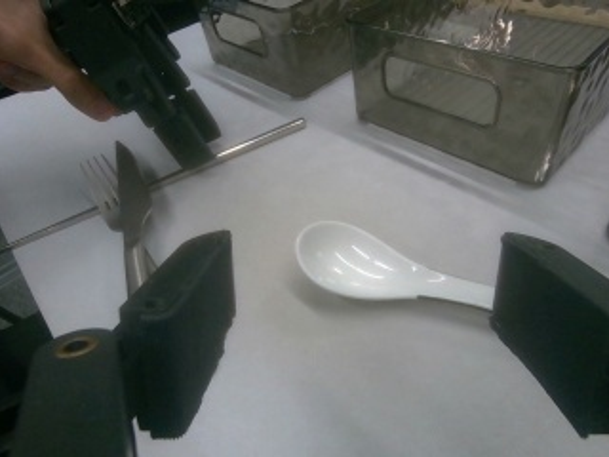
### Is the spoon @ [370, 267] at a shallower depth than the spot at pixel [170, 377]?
No.

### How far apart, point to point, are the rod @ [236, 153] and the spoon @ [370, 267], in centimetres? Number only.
15.8

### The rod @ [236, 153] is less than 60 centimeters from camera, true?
Yes.

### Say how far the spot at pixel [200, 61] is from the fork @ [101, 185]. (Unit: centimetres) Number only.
20.4

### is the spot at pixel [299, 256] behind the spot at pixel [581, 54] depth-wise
No.

